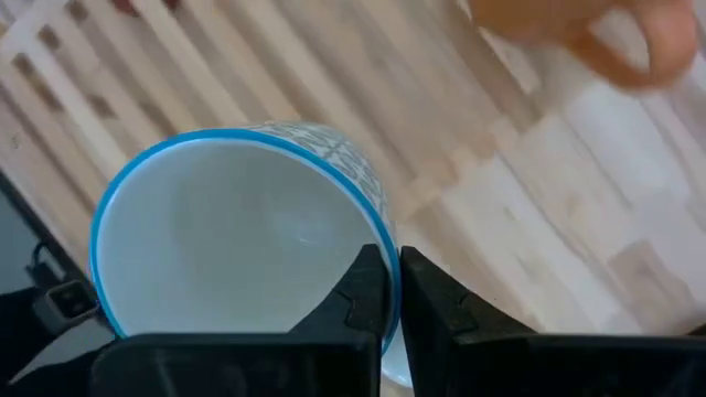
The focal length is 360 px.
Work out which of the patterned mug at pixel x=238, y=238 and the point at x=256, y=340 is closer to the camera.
The point at x=256, y=340

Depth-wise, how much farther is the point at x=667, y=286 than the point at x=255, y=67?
14.1cm

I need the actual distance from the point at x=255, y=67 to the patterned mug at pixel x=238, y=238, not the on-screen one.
12.9cm

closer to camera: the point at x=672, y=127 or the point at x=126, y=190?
The point at x=126, y=190

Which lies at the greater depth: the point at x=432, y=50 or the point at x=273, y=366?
The point at x=432, y=50

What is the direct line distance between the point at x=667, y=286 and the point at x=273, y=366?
46.7cm

